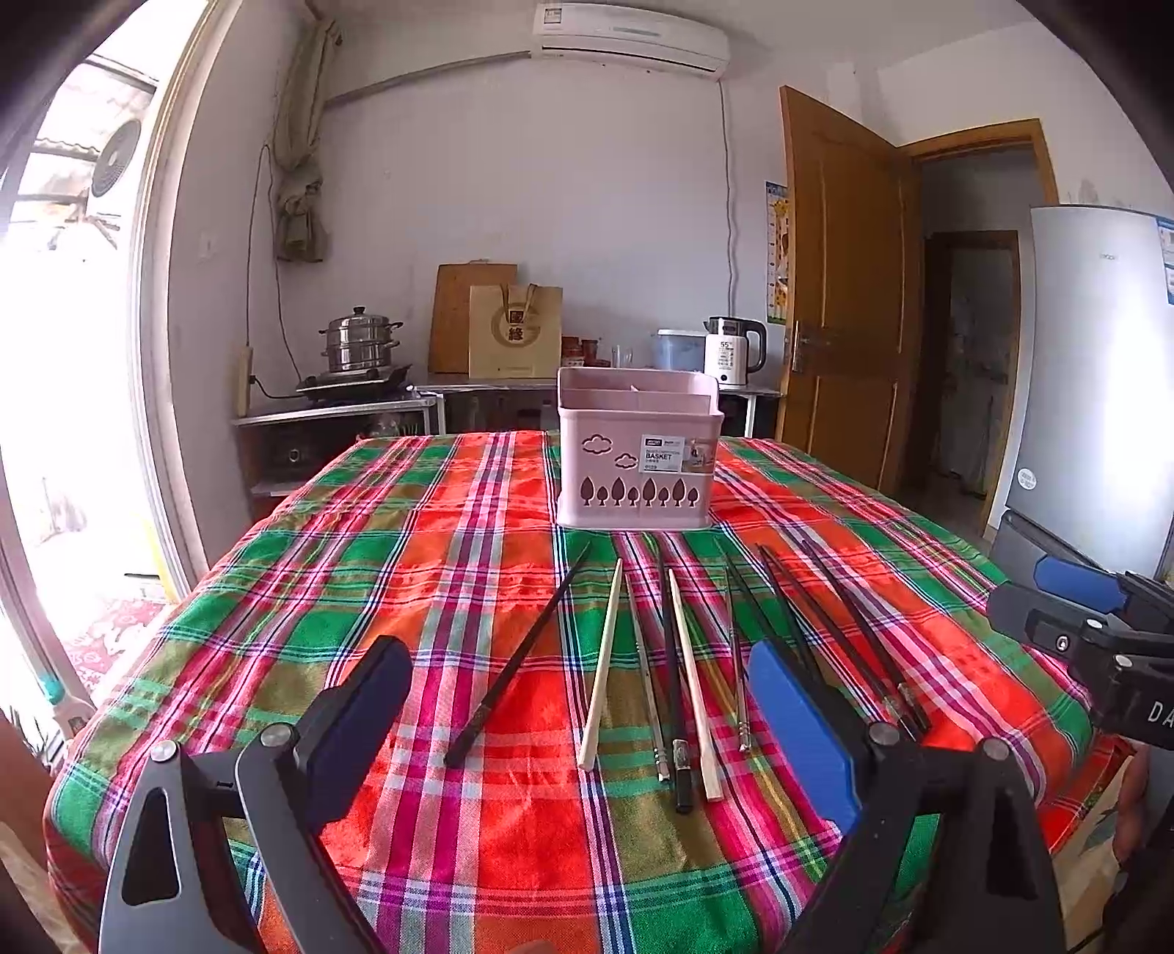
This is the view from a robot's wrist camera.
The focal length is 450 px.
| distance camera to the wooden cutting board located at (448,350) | 159 cm |
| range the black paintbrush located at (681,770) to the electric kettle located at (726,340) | 140 cm |
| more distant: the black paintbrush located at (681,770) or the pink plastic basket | The pink plastic basket |
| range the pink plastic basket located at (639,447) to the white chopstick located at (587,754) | 27 cm |
